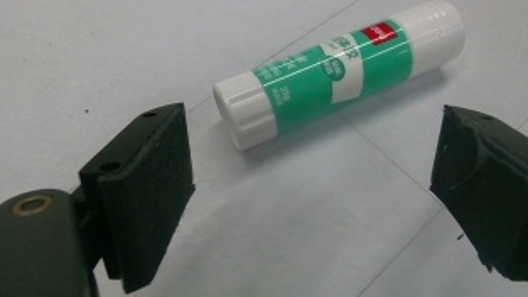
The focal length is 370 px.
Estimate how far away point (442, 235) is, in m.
0.126
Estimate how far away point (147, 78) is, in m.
0.152
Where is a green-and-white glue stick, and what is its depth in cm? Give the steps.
Position in the image: (297, 88)
Edge pixels: (330, 41), (355, 99)
Size in the image = √((355 − 330)² + (99 − 41)²) = 63 px
Actual size ≈ 2.2 cm
Depth = focal length × actual size / size in the image = 370 × 2.2 / 63 = 12.9 cm
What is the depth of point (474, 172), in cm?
8.8
